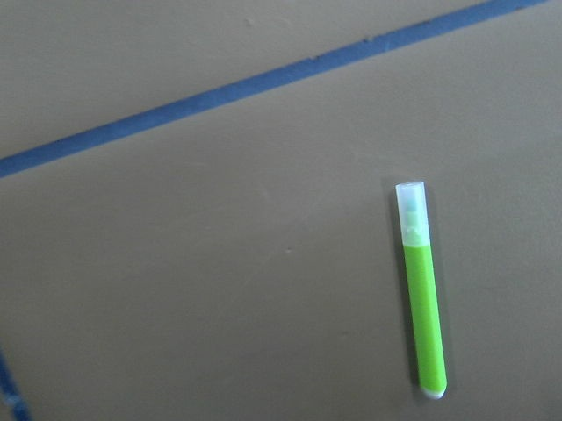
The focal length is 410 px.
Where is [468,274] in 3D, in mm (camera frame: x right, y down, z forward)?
(115, 38, 250)

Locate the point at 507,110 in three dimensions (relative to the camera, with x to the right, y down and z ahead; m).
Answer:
(0.131, -0.059, 0.236)

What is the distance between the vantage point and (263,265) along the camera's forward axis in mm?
245

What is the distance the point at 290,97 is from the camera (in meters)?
0.230

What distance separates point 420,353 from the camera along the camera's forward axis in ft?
0.834

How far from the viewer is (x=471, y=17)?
22.7 centimetres

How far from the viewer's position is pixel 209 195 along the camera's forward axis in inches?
9.34

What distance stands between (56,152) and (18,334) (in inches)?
4.48

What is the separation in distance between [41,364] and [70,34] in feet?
0.639

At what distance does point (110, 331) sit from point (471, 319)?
0.223 metres

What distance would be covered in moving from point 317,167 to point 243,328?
10.8 centimetres

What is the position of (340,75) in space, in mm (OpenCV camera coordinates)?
(33, -77, 230)

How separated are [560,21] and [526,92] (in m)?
0.043

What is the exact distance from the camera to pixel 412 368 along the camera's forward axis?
0.852 ft

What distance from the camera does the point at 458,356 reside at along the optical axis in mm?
259

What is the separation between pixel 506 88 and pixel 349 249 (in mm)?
129

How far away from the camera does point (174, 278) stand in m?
0.244

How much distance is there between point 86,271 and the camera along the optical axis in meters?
0.241

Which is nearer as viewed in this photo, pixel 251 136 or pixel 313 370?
pixel 251 136

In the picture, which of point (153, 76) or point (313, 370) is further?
point (313, 370)
